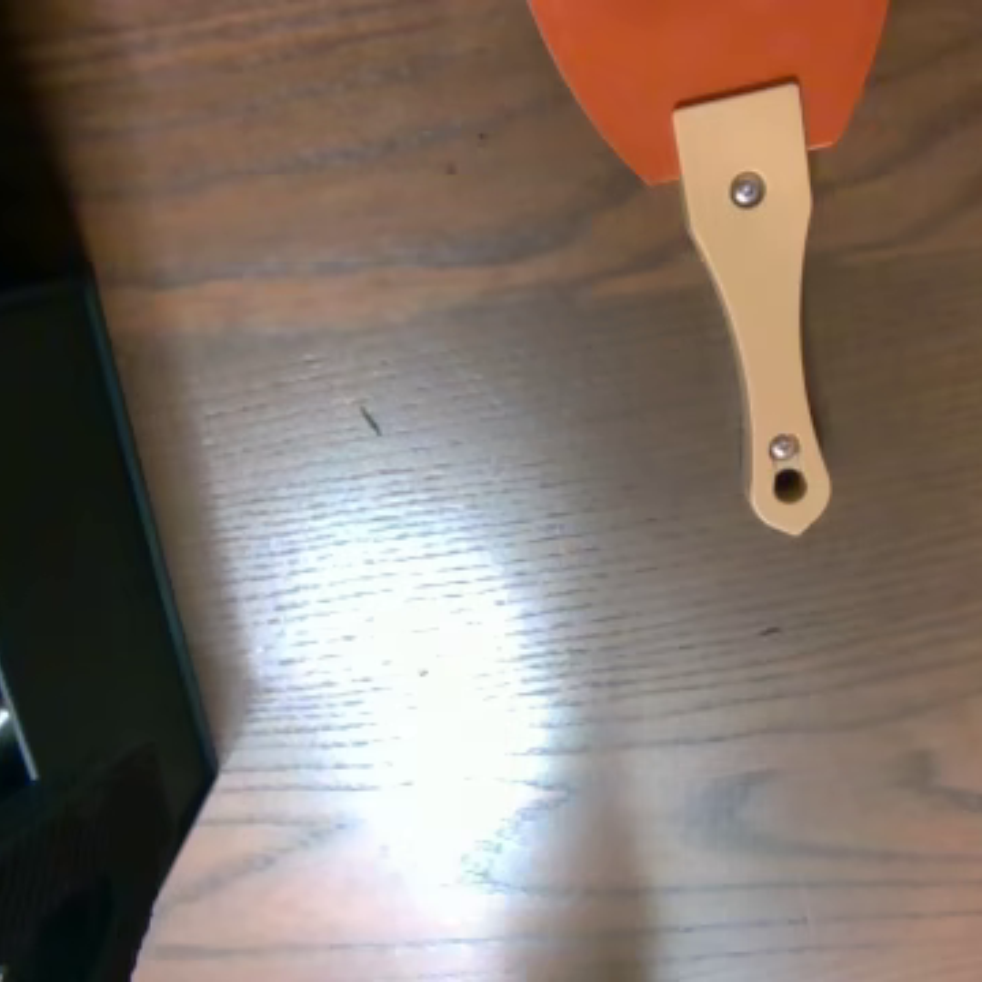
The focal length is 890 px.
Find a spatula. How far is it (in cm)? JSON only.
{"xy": [716, 83], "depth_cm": 22.9}
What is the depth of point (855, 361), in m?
0.273
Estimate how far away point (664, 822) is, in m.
0.333
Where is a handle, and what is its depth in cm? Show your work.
Position in the image: (740, 132)
Edge pixels: (735, 97), (793, 532)
Size in pixels = sqrt((793 - 735)**2 + (532 - 97)**2) = 439 px
Real size ~ 12.6 cm
Depth = focal length * real size / size in pixels = 890 * 12.6 / 439 = 25.5 cm
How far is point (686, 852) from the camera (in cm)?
33.8
